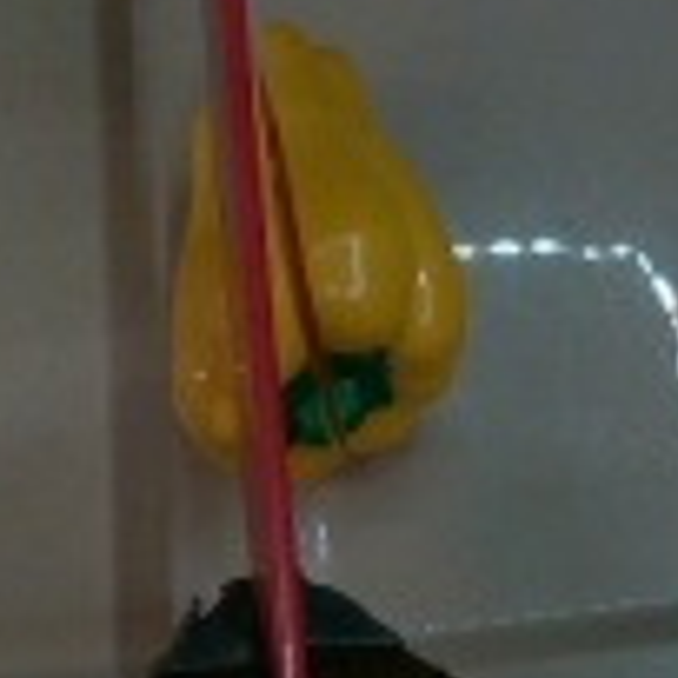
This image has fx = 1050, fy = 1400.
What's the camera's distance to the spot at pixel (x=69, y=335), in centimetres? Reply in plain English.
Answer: The spot at pixel (x=69, y=335) is at a depth of 22.8 centimetres.
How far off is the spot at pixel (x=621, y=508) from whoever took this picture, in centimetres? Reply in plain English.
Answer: The spot at pixel (x=621, y=508) is at a depth of 21.2 centimetres.
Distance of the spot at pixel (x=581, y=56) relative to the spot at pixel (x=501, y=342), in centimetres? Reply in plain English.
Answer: The estimated distance from the spot at pixel (x=581, y=56) to the spot at pixel (x=501, y=342) is 5.4 centimetres.
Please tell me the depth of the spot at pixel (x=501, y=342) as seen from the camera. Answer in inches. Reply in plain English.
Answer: The range from the camera to the spot at pixel (x=501, y=342) is 8.9 inches.
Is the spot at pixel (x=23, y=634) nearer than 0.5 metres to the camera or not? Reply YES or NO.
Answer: YES
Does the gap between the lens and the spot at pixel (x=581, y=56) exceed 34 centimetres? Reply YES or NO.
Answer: NO
